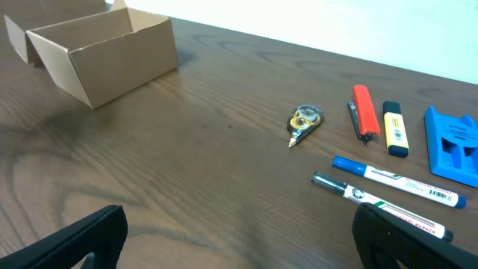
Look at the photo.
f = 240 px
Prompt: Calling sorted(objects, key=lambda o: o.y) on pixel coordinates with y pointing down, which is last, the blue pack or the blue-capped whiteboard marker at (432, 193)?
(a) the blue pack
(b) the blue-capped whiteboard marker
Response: b

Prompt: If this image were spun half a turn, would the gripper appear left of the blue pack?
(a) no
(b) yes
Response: a

